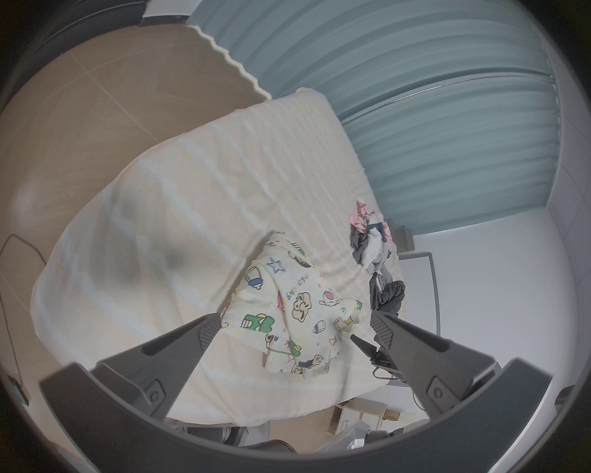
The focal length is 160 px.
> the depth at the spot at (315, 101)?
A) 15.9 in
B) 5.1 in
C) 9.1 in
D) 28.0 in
D)
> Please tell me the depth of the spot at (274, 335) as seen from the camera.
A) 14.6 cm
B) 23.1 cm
B)
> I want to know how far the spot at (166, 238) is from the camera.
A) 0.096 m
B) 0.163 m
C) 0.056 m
B)
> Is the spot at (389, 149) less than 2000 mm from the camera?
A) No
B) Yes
B)
